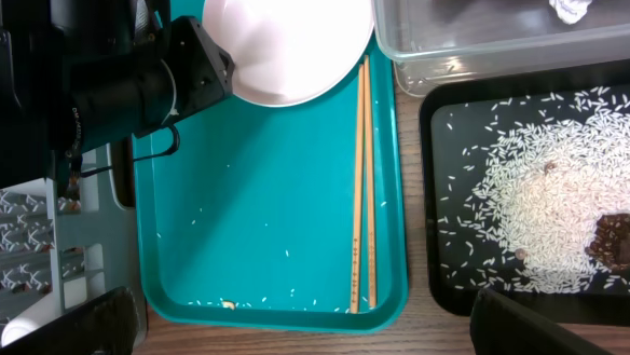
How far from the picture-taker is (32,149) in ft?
0.53

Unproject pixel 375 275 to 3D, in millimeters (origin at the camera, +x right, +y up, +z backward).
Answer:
(58, -93, -335)

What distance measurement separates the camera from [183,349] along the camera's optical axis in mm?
406

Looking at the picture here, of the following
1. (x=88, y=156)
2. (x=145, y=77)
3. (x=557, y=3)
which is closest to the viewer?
(x=145, y=77)

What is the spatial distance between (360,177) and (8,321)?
1.567 feet

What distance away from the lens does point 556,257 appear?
29.3 centimetres

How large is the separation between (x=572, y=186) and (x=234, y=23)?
1.165 feet

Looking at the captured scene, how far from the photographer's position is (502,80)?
11.22 inches

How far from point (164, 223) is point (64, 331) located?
0.37 meters

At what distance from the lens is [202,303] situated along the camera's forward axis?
1.293ft

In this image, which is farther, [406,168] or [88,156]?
[88,156]

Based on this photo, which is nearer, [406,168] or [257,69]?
[406,168]

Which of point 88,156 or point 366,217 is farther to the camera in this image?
point 88,156

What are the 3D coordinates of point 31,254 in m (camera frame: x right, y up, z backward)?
(-0.380, -0.103, -0.452)

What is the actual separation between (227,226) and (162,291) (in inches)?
4.75

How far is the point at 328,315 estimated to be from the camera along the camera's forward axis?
34.8cm

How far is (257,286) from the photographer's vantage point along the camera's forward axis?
37.2 centimetres

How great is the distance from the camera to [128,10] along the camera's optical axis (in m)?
0.18

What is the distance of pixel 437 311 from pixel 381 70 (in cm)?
22.8

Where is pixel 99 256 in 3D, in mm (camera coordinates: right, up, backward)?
(-235, -86, -372)

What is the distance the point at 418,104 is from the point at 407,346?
22.8cm

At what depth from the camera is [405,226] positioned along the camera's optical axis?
1.081 feet

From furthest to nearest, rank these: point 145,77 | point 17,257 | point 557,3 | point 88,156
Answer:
point 17,257
point 88,156
point 557,3
point 145,77
